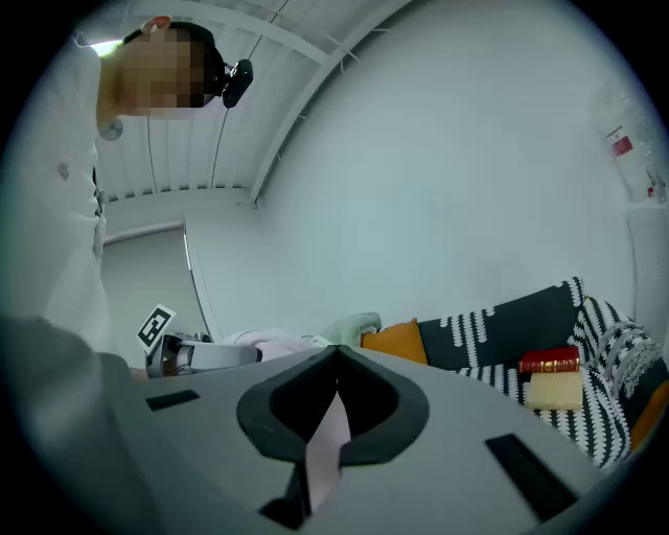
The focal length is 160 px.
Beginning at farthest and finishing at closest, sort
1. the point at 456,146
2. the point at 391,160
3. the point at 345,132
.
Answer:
the point at 345,132 > the point at 391,160 > the point at 456,146

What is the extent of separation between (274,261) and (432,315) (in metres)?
1.857

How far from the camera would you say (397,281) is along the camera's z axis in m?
1.012

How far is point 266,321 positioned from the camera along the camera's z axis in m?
1.660

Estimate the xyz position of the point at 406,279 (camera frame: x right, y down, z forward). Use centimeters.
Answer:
(45.3, 8.5, 97.2)

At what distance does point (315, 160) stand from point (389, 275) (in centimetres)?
126.0

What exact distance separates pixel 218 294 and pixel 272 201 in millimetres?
1340

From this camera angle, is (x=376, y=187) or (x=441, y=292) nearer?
(x=441, y=292)

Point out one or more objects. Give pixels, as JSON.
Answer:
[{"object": "red wall label", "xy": [622, 145]}]

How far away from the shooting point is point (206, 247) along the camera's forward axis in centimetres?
156.9

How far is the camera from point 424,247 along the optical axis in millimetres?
864

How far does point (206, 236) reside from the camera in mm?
1606

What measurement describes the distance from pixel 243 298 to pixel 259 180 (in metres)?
1.547

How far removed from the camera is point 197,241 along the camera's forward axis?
152.1cm

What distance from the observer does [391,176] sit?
3.014ft

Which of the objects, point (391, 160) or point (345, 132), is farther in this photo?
point (345, 132)

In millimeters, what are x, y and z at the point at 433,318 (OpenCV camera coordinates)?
(610, 326, 876)

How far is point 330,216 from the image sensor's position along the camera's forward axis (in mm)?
1319
